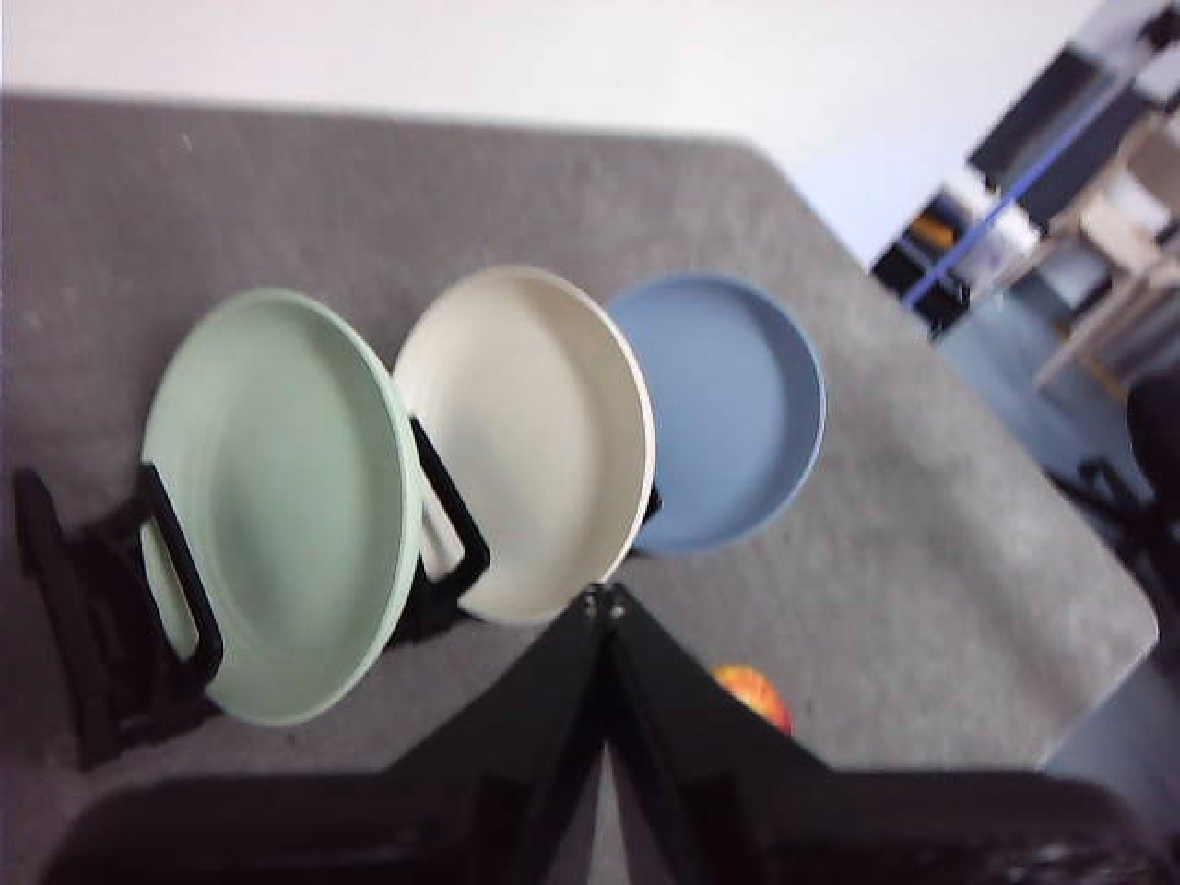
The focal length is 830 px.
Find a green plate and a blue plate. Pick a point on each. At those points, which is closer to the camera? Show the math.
Green plate: at (281, 450), depth ≈ 40.8 cm
Blue plate: at (731, 367), depth ≈ 58.2 cm
Depths: 40.8 < 58.2
Closer: green plate
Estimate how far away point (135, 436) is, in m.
0.496
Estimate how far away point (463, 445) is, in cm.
51.4
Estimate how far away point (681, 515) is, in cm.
57.6
